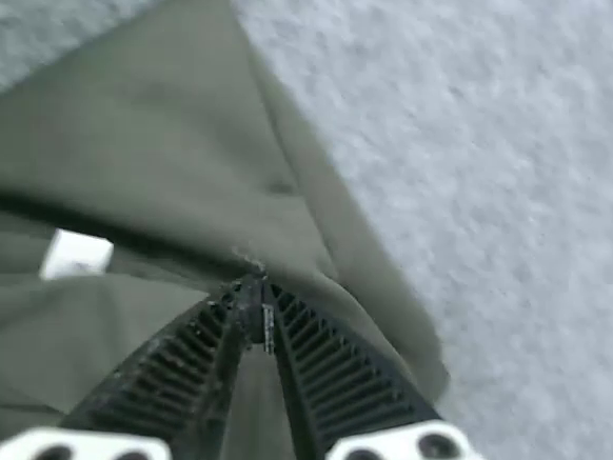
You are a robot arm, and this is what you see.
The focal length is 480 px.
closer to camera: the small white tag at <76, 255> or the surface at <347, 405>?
The surface at <347, 405> is closer to the camera.
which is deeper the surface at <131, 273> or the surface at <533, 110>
The surface at <533, 110>, I'd say.
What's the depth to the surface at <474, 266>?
0.210 m, roughly.
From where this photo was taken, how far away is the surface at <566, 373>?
That's 0.230 m.
